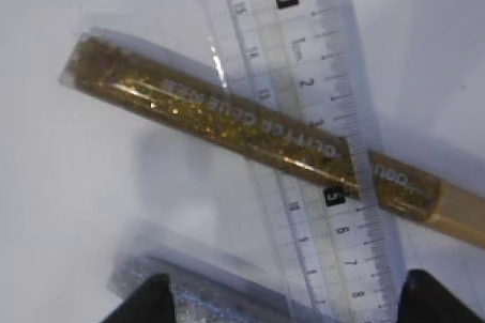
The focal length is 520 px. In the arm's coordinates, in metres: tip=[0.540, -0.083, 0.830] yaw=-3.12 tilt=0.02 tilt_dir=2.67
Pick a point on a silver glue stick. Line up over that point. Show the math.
Silver glue stick: at (236, 314)
Where the gripper would land: (281, 213)
Error right in the picture ≈ -0.014 m
Error up in the picture ≈ -0.029 m
Picture right, in the arm's axes = (cos(yaw), sin(yaw)) = (cos(-3.12), sin(-3.12)) = (-1.000, -0.022)
Picture up, in the arm's axes = (-sin(yaw), cos(yaw)) = (0.022, -1.000)
Move = error right × picture right + error up × picture up = -0.014 × (-1.000, -0.022) + (-0.029) × (0.022, -1.000) = (0.013, 0.029) m
Goal = tip + move = (0.540, -0.083) + (0.013, 0.029) = (0.553, -0.054) m
Length of the move = √(0.013² + 0.029²) = 0.032 m
Already lined up (within 0.02 m)? 0.032 ≥ 0.02, so no
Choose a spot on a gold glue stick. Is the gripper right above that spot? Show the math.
Gold glue stick: at (268, 144)
Where the gripper would land: (281, 213)
Error right in the picture ≈ -0.003 m
Error up in the picture ≈ 0.024 m
Picture right, in the arm's axes = (cos(yaw), sin(yaw)) = (cos(-3.12), sin(-3.12)) = (-1.000, -0.022)
Picture up, in the arm's axes = (-sin(yaw), cos(yaw)) = (0.022, -1.000)
Move = error right × picture right + error up × picture up = -0.003 × (-1.000, -0.022) + 0.024 × (0.022, -1.000) = (0.004, -0.024) m
Goal = tip + move = (0.540, -0.083) + (0.004, -0.024) = (0.544, -0.107) m
Length of the move = √(0.004² + (-0.024)²) = 0.024 m
Lined up (within 0.02 m)? 0.024 ≥ 0.02, so no
